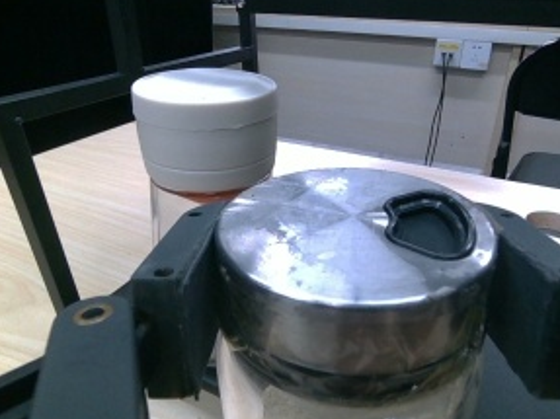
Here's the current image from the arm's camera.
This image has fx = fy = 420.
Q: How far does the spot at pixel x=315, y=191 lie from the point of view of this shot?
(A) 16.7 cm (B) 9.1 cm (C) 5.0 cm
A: B
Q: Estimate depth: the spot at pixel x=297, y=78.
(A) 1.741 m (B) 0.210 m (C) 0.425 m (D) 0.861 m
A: A
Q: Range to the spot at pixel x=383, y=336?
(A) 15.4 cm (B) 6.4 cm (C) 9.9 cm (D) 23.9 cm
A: B
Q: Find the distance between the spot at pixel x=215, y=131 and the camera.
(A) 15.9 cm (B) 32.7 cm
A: A
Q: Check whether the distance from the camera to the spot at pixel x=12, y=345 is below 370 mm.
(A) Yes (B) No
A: A
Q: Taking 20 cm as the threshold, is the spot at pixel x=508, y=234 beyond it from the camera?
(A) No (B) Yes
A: A
